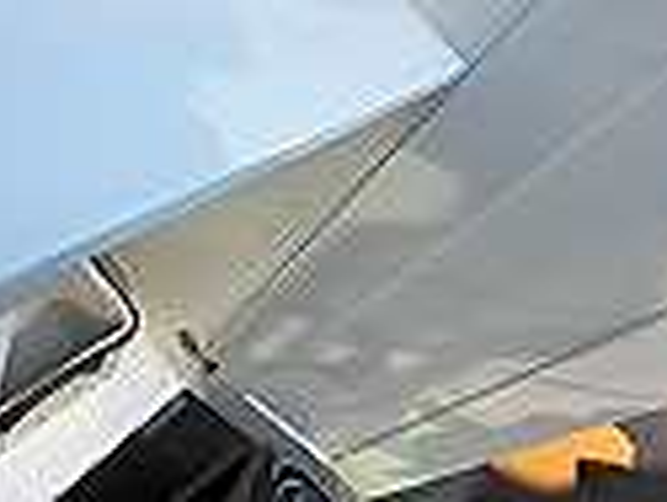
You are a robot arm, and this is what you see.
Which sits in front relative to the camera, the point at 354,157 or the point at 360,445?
the point at 354,157
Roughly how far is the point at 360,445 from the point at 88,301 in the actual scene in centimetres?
51.0 cm
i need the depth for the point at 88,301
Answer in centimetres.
78.1 cm
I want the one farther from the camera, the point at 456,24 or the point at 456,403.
the point at 456,403
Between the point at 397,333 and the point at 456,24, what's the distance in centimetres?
36.7 cm
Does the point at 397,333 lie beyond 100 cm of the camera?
no
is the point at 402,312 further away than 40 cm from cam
yes
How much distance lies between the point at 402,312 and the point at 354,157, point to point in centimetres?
20.5 cm
